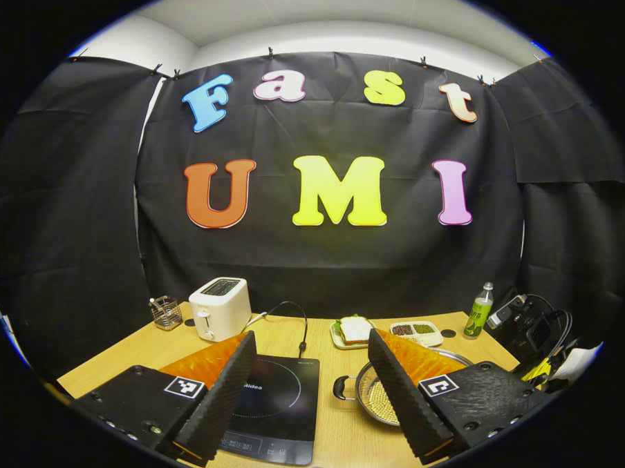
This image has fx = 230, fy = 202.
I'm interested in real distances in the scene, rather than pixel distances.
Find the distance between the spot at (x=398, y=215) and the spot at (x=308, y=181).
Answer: Approx. 0.347m.
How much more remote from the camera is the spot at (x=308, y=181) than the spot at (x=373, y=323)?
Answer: Approx. 0.170m.
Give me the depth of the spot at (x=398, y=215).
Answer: Approx. 0.738m.
